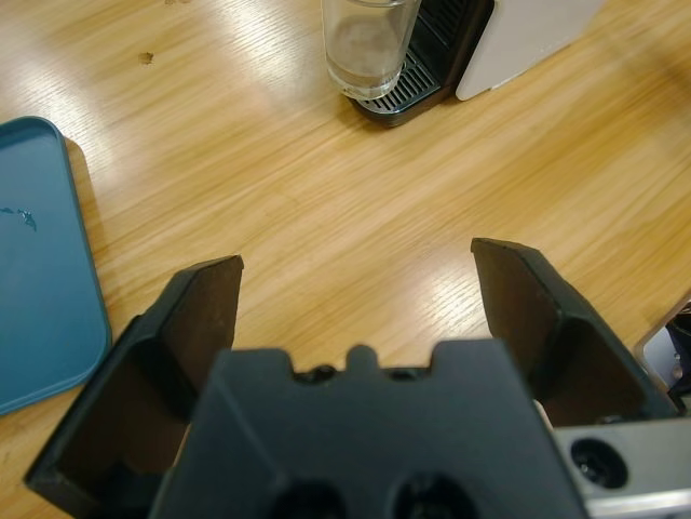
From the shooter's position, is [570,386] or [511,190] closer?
[570,386]

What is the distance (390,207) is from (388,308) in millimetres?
91

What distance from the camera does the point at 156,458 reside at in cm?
7.6

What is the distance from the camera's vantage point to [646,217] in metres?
0.30

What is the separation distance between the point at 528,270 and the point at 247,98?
1.003 ft

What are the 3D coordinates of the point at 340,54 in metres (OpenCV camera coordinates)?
(-0.009, -0.173, 0.245)

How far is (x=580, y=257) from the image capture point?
0.29 m

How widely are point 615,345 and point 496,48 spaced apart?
0.935 ft

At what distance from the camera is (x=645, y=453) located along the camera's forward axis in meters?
0.05

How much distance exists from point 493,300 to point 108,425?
0.358 feet

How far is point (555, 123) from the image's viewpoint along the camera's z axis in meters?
0.32

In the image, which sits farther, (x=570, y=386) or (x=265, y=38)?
(x=265, y=38)

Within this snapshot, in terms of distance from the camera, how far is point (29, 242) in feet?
0.83

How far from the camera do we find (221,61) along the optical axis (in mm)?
306

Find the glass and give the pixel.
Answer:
(367,43)

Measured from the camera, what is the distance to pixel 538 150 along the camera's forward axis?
0.31 metres

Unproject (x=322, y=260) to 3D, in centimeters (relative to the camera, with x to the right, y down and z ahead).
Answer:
(-2.6, -1.7, 27.2)
